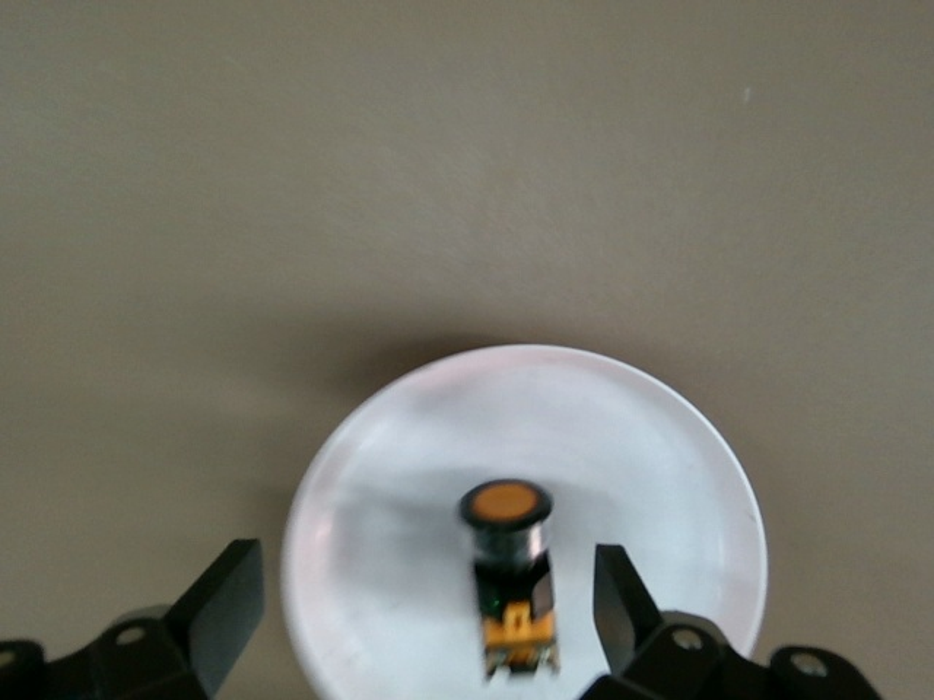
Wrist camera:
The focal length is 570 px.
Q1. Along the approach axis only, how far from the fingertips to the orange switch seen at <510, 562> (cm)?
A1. Roughly 2.9 cm ahead of the tips.

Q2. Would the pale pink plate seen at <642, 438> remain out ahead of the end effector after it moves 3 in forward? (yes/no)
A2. no

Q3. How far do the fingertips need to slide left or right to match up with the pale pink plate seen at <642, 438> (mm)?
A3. It comes to 79 mm right.

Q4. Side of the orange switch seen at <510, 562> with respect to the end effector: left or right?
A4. Should be right.

